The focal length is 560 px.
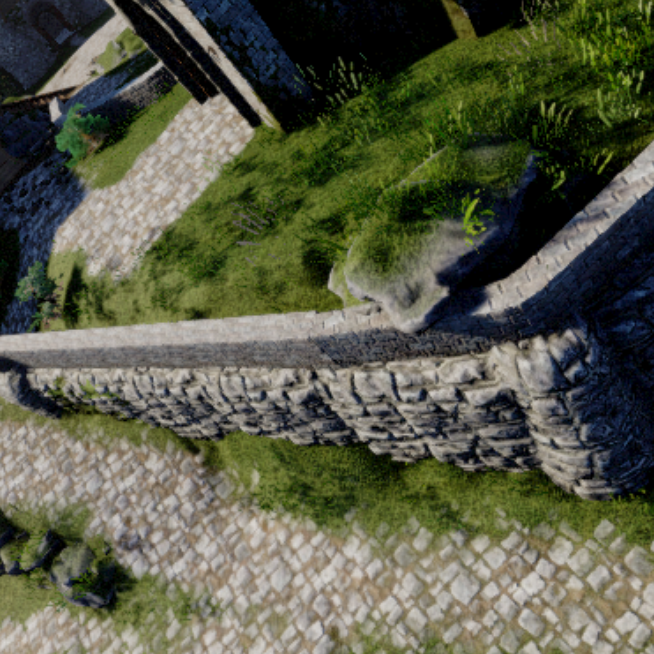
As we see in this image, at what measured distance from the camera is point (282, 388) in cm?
1036

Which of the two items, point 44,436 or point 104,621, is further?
point 44,436

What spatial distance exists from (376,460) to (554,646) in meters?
4.16

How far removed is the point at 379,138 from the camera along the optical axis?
33.7 feet

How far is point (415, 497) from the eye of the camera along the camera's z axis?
443 inches

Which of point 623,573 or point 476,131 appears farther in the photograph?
point 623,573

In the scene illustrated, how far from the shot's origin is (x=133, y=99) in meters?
18.1

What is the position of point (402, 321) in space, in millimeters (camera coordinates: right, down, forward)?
(990, -77, 7569)

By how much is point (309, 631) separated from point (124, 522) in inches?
231

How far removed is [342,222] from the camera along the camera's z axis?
9.64 meters

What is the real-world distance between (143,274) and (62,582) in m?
8.17

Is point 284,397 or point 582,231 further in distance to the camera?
point 284,397

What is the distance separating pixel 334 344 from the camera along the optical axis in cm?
888

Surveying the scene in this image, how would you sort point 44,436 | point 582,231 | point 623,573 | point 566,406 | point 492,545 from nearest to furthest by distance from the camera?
1. point 582,231
2. point 566,406
3. point 623,573
4. point 492,545
5. point 44,436

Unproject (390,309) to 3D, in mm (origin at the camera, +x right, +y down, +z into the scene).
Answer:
(835, -244, 7630)

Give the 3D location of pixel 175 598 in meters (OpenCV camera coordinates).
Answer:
(-3.52, 6.24, 13.02)

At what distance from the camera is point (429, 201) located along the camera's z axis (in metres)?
7.66

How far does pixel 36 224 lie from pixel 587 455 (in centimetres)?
1775

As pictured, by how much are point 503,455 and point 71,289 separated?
466 inches

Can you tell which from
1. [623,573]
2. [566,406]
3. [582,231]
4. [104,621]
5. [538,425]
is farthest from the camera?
[104,621]

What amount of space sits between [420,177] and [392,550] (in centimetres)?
713

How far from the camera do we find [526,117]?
8032mm

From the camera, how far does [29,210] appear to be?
766 inches
